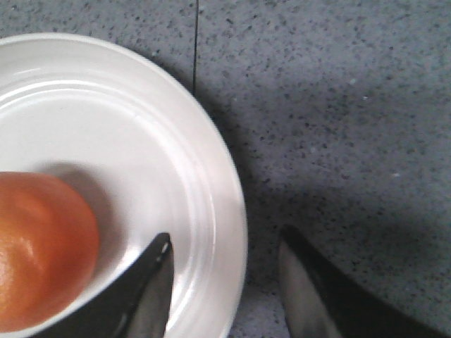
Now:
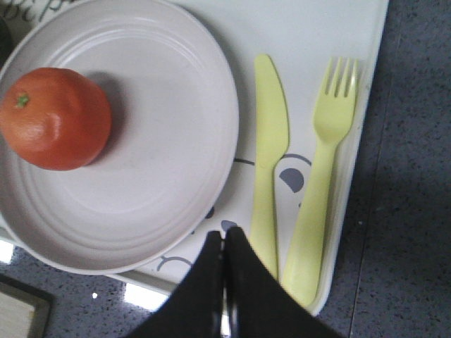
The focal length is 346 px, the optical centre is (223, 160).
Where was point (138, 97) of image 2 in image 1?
out of view
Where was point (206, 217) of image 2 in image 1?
out of view
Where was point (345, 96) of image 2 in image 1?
out of view
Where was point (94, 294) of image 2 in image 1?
out of view
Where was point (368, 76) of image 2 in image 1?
out of view
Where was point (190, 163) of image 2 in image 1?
out of view
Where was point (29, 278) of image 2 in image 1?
out of view
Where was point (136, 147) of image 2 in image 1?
out of view
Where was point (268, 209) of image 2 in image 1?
out of view
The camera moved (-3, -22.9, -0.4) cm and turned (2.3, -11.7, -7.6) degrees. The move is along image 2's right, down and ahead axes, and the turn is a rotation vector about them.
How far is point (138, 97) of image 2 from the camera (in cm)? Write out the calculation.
Same point in image 1: out of view, so can't triangulate
Depth by eye ~ 27.3 cm
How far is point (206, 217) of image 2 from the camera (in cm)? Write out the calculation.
Same point in image 1: out of view, so can't triangulate
Depth by eye ~ 24.5 cm
